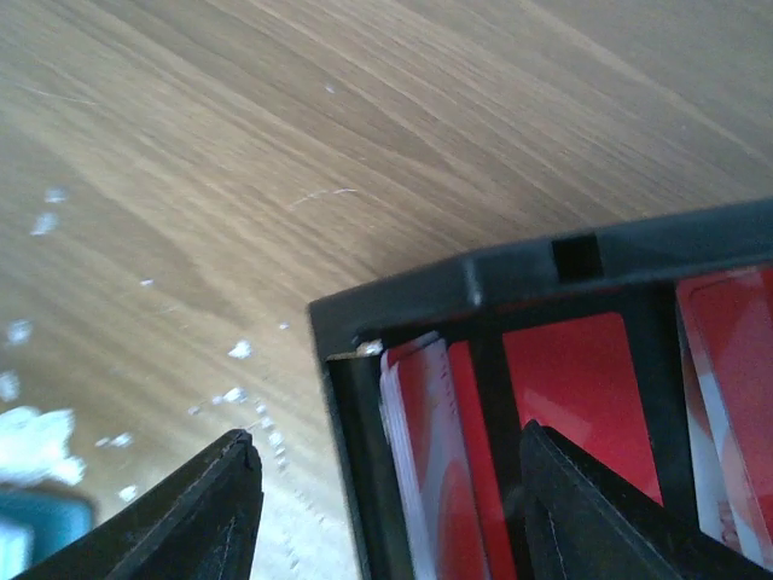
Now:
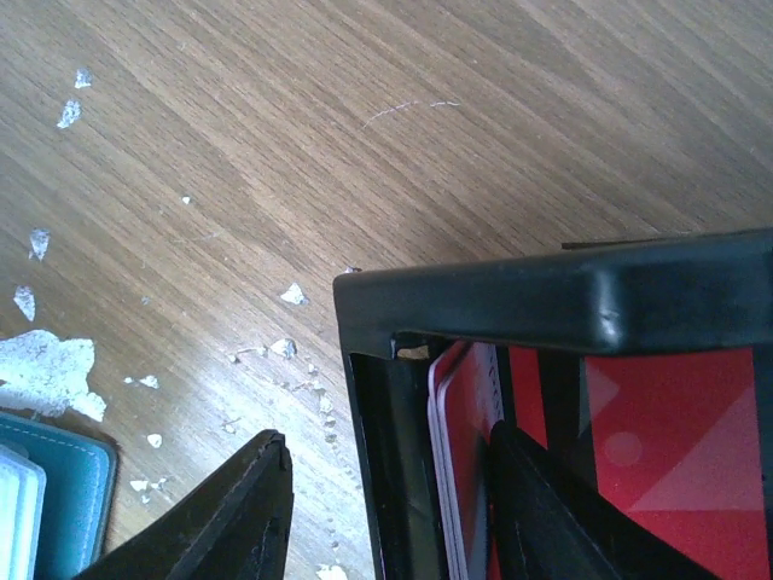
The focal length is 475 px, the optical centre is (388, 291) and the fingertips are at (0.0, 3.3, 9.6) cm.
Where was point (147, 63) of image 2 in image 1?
[110, 179]
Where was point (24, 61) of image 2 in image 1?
[3, 185]
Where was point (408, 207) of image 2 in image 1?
[325, 270]
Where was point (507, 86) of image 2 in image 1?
[390, 174]
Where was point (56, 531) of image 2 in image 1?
out of view
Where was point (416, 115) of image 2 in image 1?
[324, 201]
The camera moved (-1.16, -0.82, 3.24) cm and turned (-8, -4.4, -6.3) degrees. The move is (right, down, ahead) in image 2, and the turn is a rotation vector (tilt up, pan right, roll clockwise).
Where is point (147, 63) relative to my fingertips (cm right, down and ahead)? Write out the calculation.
In image 1: (110, 179)
Lens distortion: small, but there's too little parallax to triangulate reliably
Depth by eye ≈ 12.9 cm
Right of the camera = (x − centre x) × depth ÷ focal length = (147 − 388) × 12.9 ÷ 475 = -6.5 cm
Down from the camera = (y − centre y) × depth ÷ focal length = (63 − 291) × 12.9 ÷ 475 = -6.2 cm
Offset = (right, down, depth) − fingertips = (-6.5, -6.2, 12.9) − (0.0, 3.3, 9.6) = (-6.5, -9.5, 3.3) cm
Would closing now pinch that exact spot? no
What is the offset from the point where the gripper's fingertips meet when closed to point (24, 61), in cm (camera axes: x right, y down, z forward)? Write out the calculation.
In image 1: (3, 185)
Lens distortion: small
Corrected for the turn = (3, 185) rotated by (8, 4.4, 6.3) degrees = (61, 81)
Shift in x = 61 − 24 = 37 px
Pixels from centre = 61 − 388 = -327 px
Depth = (focal length × move right − pixels from centre × move ahead) ÷ shift = (475 × (-1.16) − (-327) × 3.24) ÷ 37 = (-551 − (-1059.48)) ÷ 37 = 508.48 ÷ 37 = 13.7 cm
Right of the camera ≈ -10.6 cm
Down from the camera ≈ -6.8 cm
Offset = (right, down, depth) − fingertips = (-10.6, -6.8, 13.7) − (0.0, 3.3, 9.6) = (-10.6, -10.1, 4.1) cm
Would closing now pinch that exact spot? no
